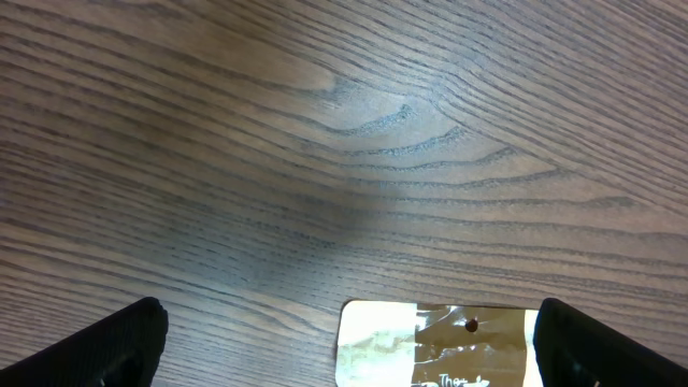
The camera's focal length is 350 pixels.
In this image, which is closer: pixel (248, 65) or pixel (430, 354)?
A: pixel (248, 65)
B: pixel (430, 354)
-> A
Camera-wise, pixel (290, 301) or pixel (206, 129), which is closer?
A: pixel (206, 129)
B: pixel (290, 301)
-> A
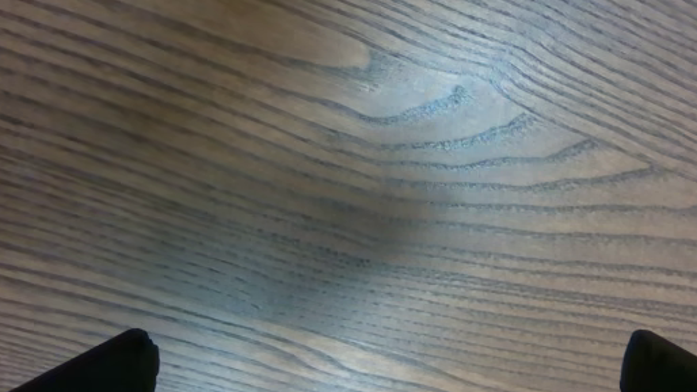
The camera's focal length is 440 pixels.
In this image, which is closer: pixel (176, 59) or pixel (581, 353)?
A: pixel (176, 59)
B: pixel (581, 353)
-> A
